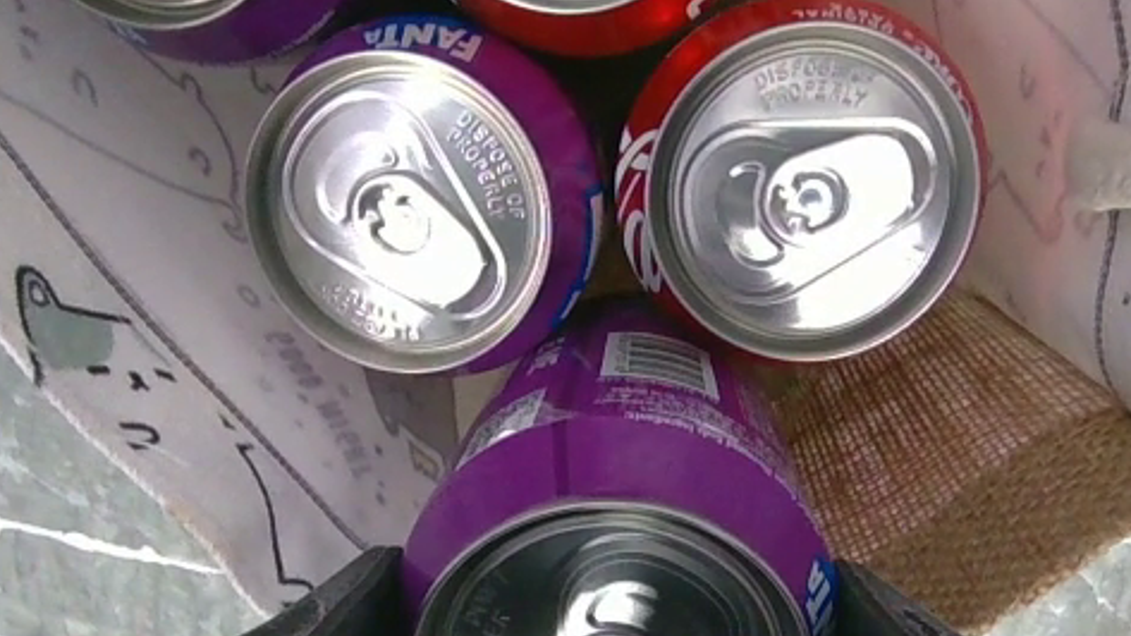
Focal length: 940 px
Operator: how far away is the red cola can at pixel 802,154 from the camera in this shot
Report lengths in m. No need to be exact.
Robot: Around 0.15 m.
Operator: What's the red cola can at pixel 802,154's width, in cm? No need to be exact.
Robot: My estimate is 6 cm.
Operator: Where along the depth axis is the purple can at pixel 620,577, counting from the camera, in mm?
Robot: It's about 122 mm away.
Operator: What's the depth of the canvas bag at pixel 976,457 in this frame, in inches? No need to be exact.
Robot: Close to 6 in.
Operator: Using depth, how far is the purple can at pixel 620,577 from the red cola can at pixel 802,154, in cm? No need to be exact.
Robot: Close to 8 cm.
